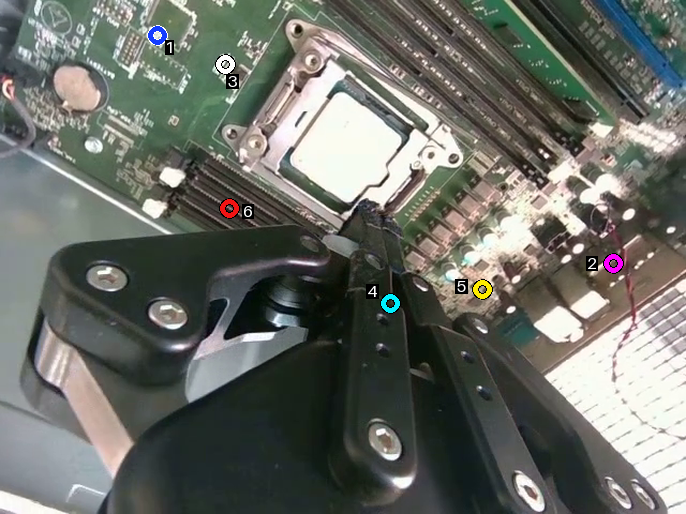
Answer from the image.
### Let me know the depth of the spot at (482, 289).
0.253 meters from the camera.

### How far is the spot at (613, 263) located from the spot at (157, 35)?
Straight line: 0.251 meters.

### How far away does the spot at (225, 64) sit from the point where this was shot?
The camera is 0.189 meters from the spot at (225, 64).

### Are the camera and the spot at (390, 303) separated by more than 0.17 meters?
no

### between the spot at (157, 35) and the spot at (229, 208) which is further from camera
The spot at (229, 208) is further.

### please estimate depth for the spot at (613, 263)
Estimated at 0.226 meters.

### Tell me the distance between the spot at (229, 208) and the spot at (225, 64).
Close to 0.071 meters.

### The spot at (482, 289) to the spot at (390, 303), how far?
Close to 0.170 meters.

